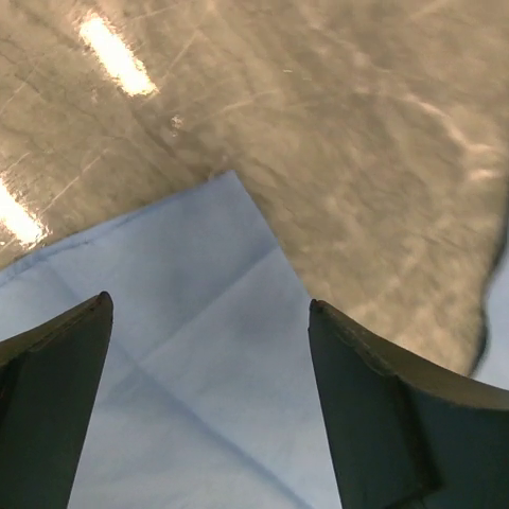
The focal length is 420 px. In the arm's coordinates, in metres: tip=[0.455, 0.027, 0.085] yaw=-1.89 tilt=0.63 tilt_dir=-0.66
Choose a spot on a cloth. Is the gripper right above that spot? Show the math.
Cloth: at (207, 419)
Going straight down, the gripper lands at: (182, 252)
Gap right in the image ≈ 0.013 m
Gap up in the image ≈ -0.106 m
Image right, in the arm's axes = (cos(yaw), sin(yaw)) = (cos(-1.89), sin(-1.89)) = (-0.314, -0.949)
Image up, in the arm's axes = (-sin(yaw), cos(yaw)) = (0.949, -0.314)
Move = gap right × image right + gap up × image up = 0.013 × (-0.314, -0.949) + (-0.106) × (0.949, -0.314) = (-0.105, 0.021) m
Target = tip + move = (0.455, 0.027) + (-0.105, 0.021) = (0.350, 0.048) m
Length of the move = √((-0.105)² + 0.021²) = 0.107 m
Lined up (within 0.02 m)? 0.107 ≥ 0.02, so no
